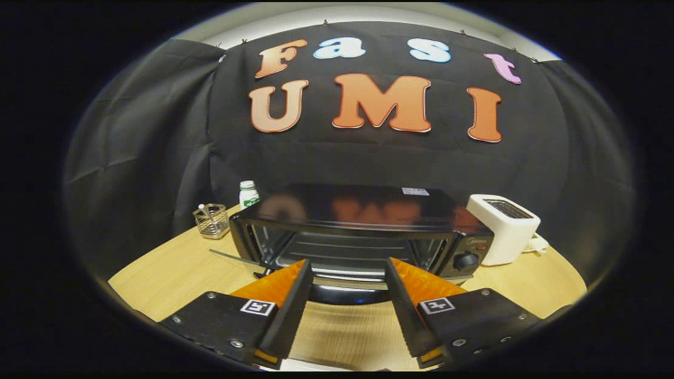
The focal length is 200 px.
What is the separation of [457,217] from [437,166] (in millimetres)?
450

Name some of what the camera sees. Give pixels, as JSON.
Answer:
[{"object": "round wooden counter", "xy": [163, 271]}]

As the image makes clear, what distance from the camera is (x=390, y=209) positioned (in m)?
0.28

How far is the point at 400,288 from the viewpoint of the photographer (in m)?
0.09

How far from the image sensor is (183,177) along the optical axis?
0.78m

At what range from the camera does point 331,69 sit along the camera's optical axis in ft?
1.96

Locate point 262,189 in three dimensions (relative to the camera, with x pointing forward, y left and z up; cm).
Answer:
(84.5, 33.4, 0.0)

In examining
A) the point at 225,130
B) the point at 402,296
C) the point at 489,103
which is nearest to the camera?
the point at 402,296

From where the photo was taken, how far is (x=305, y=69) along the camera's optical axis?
618mm

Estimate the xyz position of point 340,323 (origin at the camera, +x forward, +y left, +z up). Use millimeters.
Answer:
(232, 0, -229)

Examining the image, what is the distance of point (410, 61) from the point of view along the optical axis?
0.52m

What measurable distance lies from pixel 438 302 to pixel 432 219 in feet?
0.64

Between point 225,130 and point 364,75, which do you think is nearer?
point 364,75

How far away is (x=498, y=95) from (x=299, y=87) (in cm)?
77.1

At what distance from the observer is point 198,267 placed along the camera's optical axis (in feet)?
1.12

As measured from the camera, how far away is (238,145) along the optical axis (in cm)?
80.4

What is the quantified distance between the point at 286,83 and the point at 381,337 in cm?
88.6

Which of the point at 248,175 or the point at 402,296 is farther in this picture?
the point at 248,175
